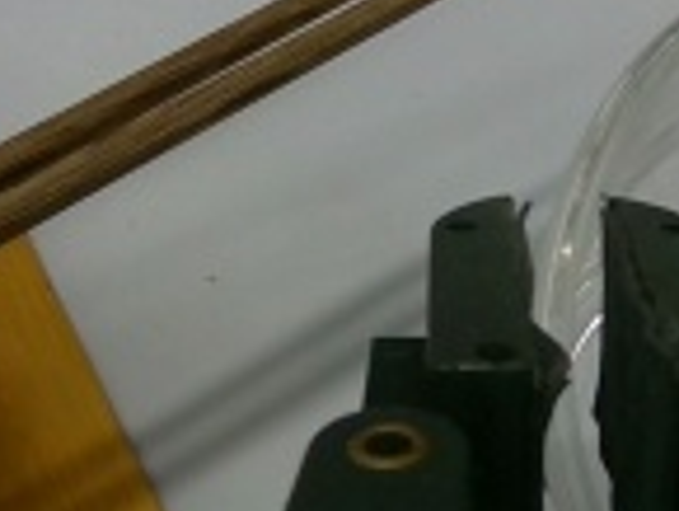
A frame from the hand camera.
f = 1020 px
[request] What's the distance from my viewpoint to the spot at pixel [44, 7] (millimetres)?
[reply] 255 mm
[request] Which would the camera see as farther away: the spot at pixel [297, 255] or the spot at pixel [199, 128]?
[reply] the spot at pixel [297, 255]
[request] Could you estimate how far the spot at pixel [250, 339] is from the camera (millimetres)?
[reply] 210 mm
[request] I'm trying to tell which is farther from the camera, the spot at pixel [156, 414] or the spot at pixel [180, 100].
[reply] the spot at pixel [156, 414]
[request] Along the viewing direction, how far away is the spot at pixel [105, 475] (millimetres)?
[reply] 197 mm
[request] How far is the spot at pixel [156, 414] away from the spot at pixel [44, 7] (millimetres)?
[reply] 110 mm
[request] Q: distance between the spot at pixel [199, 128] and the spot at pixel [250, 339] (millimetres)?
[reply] 72 mm
